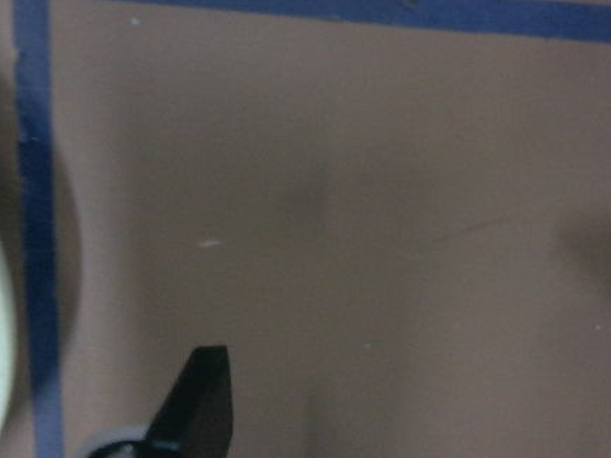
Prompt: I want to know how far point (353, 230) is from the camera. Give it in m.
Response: Looks like 0.196 metres.

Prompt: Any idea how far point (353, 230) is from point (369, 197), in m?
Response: Somewhere around 0.011 metres.

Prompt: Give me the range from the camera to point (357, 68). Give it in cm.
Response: The camera is 17.9 centimetres from point (357, 68).

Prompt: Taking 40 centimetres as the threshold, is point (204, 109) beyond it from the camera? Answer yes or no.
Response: No.

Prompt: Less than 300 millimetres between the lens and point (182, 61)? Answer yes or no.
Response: Yes.

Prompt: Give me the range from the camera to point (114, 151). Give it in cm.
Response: Depth: 19.2 centimetres.

